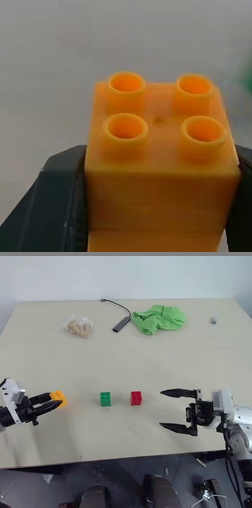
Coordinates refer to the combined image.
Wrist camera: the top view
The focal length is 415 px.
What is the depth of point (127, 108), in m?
0.10
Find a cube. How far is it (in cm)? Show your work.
Position in the image: (160, 184)
Edges: (86, 171), (239, 175)
Size in pixels = √((239 − 86)² + (175 − 171)²) = 153 px
Actual size ≈ 3.1 cm
Distance from the camera = focal length × actual size ÷ size in pixels = 415 × 3.1 ÷ 153 = 8.4 cm
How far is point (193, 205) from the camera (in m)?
0.09
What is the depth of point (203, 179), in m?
0.08
